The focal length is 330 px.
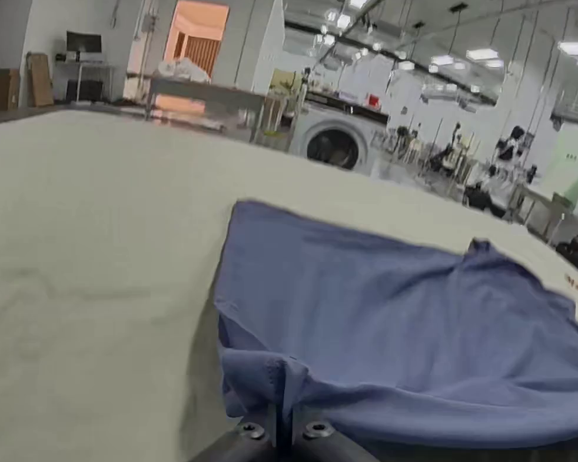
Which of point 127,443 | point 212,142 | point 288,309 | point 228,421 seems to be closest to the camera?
point 127,443

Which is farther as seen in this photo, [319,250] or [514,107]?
[514,107]

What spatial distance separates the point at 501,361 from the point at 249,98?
2.05 meters

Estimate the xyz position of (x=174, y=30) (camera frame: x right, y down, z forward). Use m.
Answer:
(-2.365, -4.288, 6.057)

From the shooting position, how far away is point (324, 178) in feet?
2.97

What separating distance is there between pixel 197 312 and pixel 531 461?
1.154 feet

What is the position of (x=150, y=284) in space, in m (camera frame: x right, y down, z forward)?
(-0.133, 0.050, 0.302)

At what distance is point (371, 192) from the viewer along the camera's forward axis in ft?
2.97

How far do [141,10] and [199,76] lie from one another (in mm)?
4897

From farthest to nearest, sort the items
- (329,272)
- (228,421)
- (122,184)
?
1. (122,184)
2. (329,272)
3. (228,421)

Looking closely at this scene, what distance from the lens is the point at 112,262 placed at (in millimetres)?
317

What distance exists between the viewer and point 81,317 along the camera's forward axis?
0.24 m

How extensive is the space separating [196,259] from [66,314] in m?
0.16

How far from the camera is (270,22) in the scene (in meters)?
6.17

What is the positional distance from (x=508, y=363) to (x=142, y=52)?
293.28 inches

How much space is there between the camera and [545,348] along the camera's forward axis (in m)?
0.34

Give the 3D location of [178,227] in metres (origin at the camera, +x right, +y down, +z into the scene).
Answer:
(-0.145, -0.006, 0.423)

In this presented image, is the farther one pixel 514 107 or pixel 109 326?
pixel 514 107

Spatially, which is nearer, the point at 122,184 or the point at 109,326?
the point at 109,326

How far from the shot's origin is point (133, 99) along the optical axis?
604.0cm

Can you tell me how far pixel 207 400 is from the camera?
20.7 centimetres

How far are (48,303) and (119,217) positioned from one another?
0.19 metres

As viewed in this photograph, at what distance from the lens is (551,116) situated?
19.367 feet
